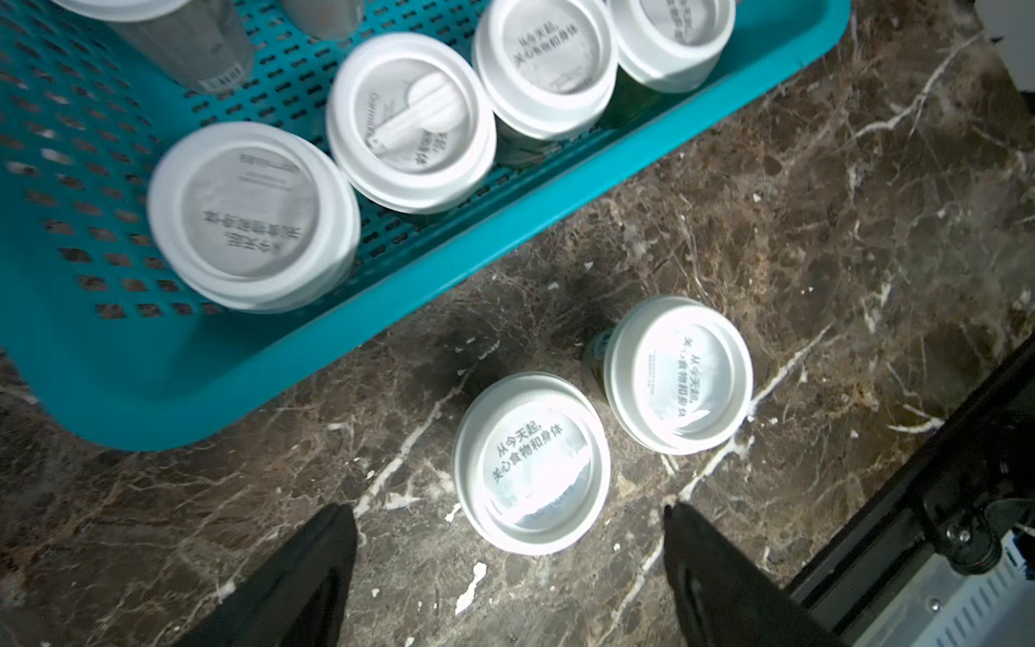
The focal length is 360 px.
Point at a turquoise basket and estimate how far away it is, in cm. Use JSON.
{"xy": [142, 365], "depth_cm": 12.0}
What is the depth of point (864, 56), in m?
0.31
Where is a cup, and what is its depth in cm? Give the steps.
Position in the image: (666, 367)
Edges: (621, 424), (732, 324)
Size in pixels = sqrt((732 - 621)^2 + (424 - 324)^2) = 149 px
Real size: about 6.9 cm
Distance = focal length * real size / size in pixels = 360 * 6.9 / 149 = 16.7 cm
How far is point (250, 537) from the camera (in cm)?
19.9
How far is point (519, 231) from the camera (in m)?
0.13
